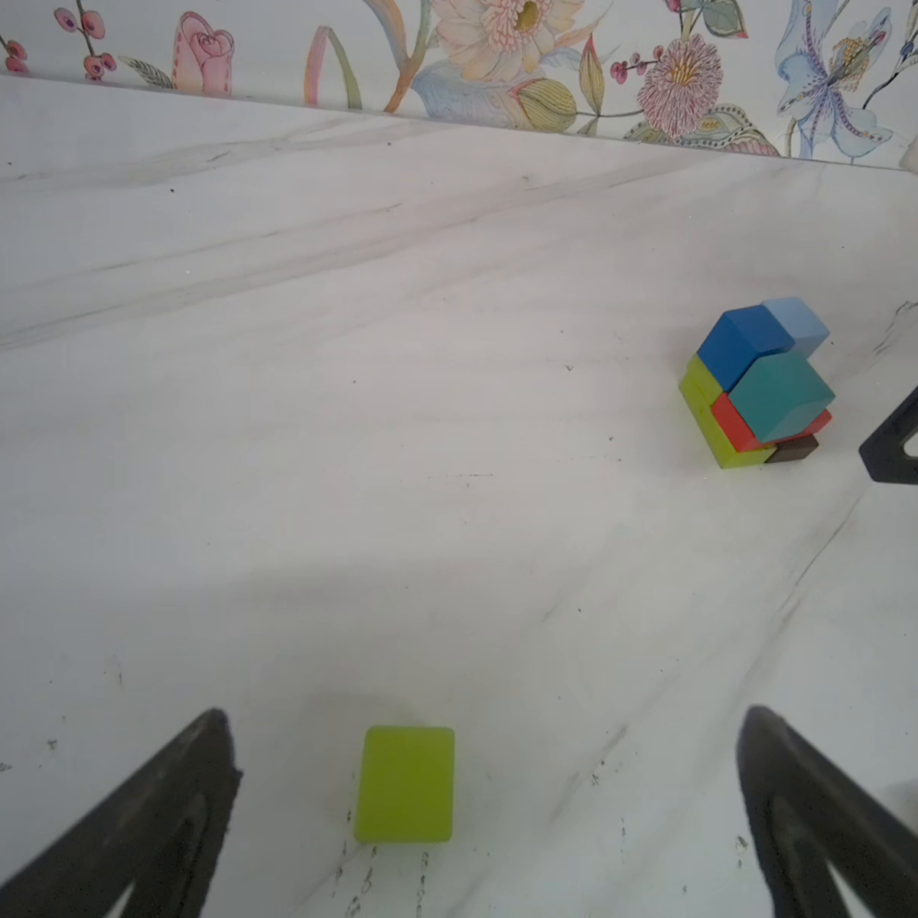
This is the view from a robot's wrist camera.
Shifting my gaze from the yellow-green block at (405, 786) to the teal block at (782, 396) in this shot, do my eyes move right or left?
right
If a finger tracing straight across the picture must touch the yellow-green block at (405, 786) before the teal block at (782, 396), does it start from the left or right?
left
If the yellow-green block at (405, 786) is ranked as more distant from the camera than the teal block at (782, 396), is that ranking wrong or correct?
wrong
